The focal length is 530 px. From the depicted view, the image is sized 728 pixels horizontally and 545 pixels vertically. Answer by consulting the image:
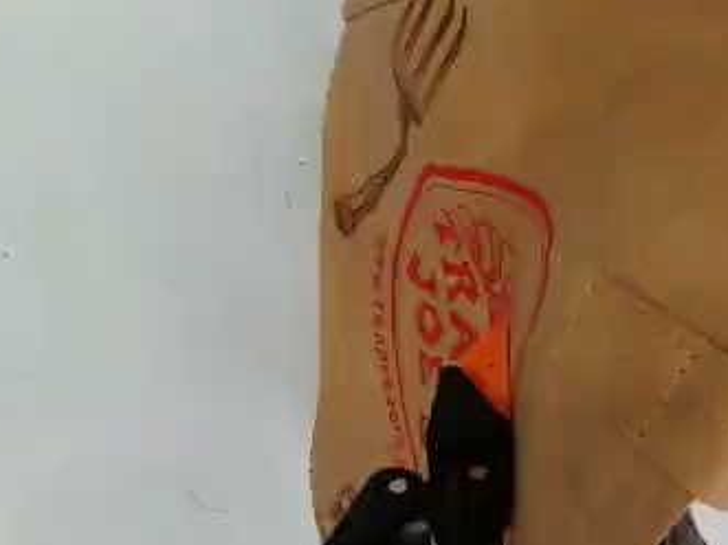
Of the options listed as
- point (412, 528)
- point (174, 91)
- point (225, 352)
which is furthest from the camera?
point (225, 352)

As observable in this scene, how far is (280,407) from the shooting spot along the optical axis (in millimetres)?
424

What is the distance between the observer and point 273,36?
1.162ft

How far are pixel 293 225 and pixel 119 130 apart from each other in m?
0.120

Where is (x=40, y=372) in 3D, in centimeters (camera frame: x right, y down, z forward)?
(-21.9, 7.0, 44.5)

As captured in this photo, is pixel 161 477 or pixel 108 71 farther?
pixel 161 477

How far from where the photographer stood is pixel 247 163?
379 mm

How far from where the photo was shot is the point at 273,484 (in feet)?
1.453

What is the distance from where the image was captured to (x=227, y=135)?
37.6cm

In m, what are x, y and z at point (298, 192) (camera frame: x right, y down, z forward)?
(-0.041, -0.054, 0.378)

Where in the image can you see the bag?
[669,113]

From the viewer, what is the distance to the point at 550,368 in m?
0.092

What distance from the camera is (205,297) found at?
0.410 metres

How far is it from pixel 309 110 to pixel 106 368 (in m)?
0.235

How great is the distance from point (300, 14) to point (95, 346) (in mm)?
269

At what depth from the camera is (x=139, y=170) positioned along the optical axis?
1.288 ft

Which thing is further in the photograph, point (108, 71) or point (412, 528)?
point (108, 71)

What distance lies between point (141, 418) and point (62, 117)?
0.699 feet
